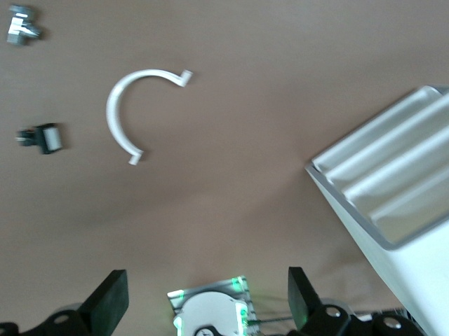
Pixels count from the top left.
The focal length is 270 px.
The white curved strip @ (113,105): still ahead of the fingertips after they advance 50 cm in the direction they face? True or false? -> False.
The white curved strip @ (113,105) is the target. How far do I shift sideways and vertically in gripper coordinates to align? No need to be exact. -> Left: 19 cm, then up: 15 cm.
